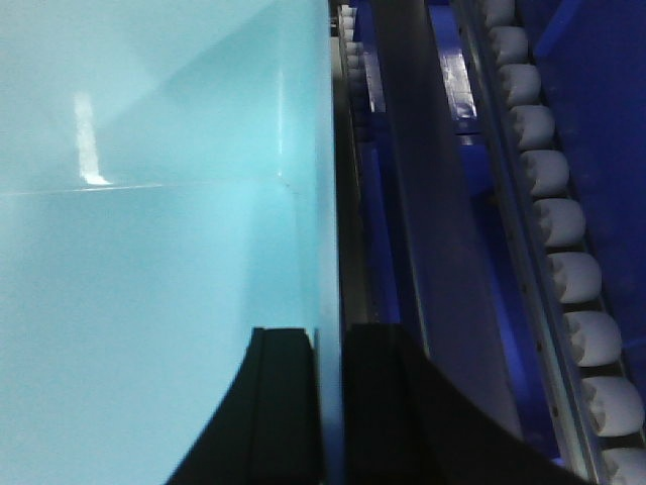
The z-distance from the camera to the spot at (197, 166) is 246 mm.
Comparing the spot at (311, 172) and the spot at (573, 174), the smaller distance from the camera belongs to the spot at (311, 172).
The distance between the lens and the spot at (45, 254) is 220 mm.
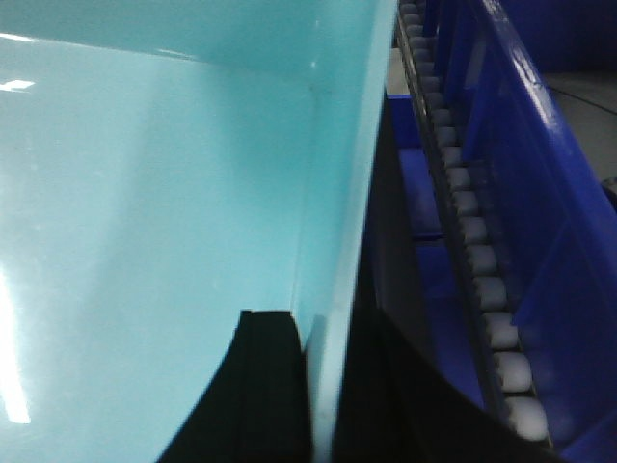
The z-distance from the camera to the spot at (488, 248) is 449 mm.
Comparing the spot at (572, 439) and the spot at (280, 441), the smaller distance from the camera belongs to the spot at (280, 441).
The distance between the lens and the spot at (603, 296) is 248 mm.
